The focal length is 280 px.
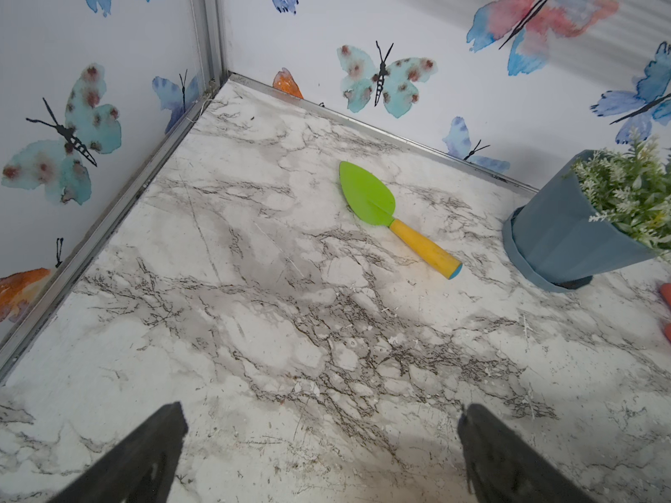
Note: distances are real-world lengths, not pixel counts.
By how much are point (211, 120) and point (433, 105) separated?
1.158 ft

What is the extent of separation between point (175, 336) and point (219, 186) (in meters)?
0.18

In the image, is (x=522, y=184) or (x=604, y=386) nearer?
(x=604, y=386)

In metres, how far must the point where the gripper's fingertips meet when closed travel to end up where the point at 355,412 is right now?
0.22

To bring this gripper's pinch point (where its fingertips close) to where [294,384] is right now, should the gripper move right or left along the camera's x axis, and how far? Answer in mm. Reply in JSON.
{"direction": "left", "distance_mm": 36}

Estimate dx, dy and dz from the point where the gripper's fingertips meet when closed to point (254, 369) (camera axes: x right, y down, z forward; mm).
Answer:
(-77, 61, 187)

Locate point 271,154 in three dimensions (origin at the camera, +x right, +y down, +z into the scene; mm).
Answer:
(-94, -132, 411)

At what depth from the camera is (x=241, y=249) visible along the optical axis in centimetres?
33.4

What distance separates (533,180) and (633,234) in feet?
0.85

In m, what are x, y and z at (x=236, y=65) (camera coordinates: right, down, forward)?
(-0.172, -0.301, 0.483)

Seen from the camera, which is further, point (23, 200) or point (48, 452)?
point (23, 200)

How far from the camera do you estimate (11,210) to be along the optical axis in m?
0.25

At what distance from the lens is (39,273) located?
0.29 meters

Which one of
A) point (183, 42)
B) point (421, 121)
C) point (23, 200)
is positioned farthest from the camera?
point (421, 121)

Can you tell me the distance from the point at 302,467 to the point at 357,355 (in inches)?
4.42

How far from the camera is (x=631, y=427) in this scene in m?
0.36

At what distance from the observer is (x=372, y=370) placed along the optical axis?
311mm

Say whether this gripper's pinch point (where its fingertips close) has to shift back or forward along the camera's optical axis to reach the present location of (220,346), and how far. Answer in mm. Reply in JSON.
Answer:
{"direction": "forward", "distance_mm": 188}

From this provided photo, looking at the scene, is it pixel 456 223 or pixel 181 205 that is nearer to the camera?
pixel 181 205

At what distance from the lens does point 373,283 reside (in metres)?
0.36

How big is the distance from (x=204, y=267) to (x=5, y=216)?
18.4 centimetres

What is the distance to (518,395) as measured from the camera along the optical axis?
34.0 cm

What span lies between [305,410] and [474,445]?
0.22m

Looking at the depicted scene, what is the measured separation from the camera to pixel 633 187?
12.35 inches

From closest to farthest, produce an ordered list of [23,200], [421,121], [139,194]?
[23,200]
[139,194]
[421,121]

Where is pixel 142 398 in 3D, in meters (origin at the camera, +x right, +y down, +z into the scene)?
(-0.178, 0.127, 0.247)

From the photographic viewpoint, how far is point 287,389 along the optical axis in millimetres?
281
